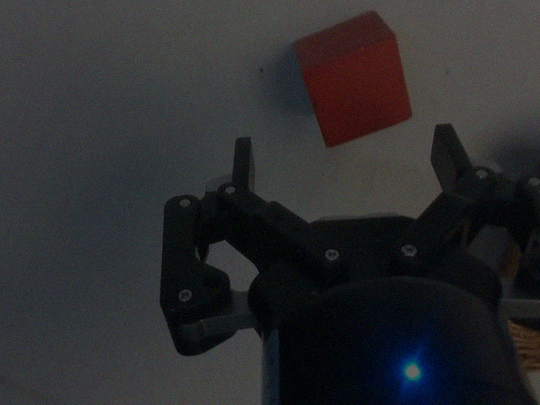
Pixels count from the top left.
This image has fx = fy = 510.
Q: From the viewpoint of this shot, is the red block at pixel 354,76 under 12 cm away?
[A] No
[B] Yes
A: [A]
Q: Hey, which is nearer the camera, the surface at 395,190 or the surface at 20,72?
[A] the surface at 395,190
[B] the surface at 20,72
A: [B]
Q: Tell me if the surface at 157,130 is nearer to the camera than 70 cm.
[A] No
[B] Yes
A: [B]
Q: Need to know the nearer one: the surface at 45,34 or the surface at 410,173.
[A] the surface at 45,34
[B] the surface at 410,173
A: [A]
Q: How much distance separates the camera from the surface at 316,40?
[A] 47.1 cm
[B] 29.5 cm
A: [B]
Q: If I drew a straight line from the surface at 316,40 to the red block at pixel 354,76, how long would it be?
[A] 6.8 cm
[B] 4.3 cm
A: [B]
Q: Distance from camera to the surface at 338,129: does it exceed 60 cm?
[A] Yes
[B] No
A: [B]
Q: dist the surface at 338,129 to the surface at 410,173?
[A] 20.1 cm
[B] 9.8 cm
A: [B]
